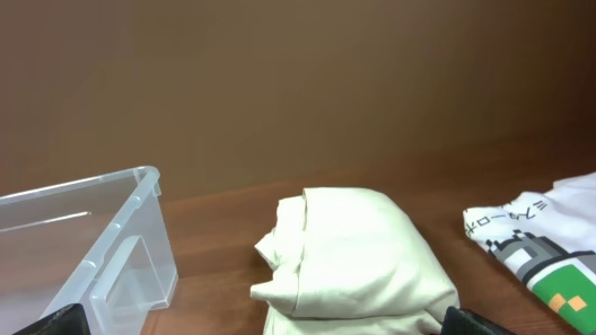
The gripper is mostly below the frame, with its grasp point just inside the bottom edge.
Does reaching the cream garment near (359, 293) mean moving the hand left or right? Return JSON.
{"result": "right"}
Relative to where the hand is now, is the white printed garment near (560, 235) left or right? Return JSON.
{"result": "right"}
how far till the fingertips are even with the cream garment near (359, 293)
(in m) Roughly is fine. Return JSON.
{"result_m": 0.14}
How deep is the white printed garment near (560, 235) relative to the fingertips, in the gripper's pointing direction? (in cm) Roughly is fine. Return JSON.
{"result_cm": 21}
